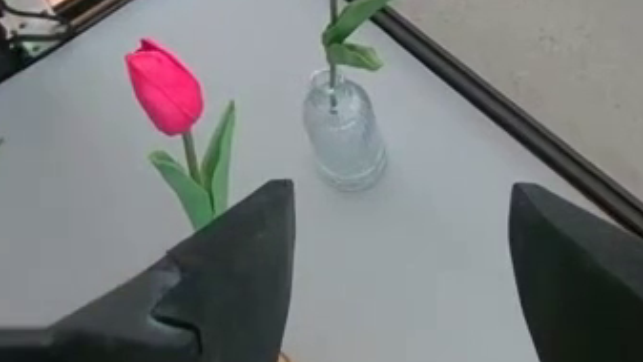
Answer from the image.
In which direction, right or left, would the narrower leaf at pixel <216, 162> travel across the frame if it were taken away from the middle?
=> left
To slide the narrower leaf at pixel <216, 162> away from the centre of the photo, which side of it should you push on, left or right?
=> right
